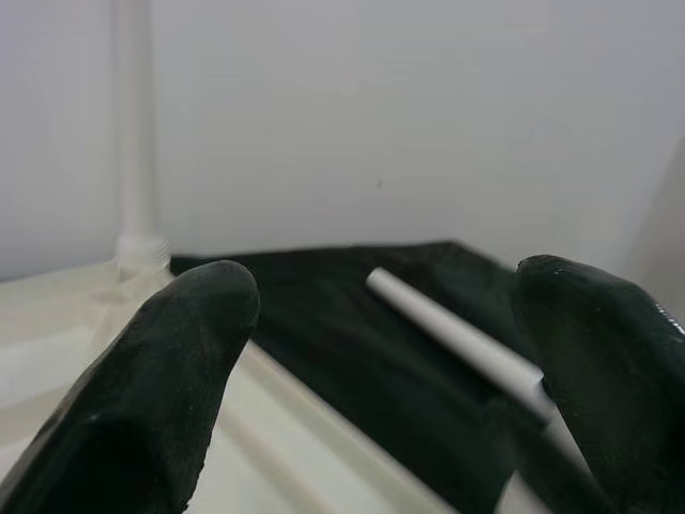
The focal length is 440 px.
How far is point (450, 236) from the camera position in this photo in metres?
0.80

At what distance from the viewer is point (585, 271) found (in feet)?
0.27

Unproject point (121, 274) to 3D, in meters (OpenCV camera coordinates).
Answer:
(-0.197, 0.020, 0.374)

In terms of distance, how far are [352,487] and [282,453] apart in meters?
0.05

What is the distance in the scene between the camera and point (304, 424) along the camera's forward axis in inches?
11.67

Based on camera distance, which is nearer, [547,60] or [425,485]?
[425,485]

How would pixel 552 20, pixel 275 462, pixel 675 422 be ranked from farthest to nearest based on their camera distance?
pixel 552 20 > pixel 275 462 > pixel 675 422

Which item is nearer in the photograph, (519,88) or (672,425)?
(672,425)

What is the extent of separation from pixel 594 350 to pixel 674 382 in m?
0.01

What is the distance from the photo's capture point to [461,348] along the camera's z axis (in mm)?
453

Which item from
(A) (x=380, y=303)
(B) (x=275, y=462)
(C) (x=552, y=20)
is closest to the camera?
(B) (x=275, y=462)

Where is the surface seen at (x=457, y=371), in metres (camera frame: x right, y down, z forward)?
(0.113, 0.119, 0.428)

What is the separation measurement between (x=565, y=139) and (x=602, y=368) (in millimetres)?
876

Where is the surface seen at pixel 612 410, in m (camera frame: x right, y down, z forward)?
(0.044, 0.026, 0.069)

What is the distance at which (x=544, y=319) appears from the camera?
0.279ft

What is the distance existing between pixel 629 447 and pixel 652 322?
2.0 cm

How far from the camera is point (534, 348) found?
0.09m

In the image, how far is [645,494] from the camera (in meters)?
0.06

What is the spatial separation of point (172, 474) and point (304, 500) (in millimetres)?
209

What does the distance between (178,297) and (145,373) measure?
0.02 metres

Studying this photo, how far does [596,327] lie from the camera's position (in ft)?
0.23

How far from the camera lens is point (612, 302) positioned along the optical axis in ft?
0.23
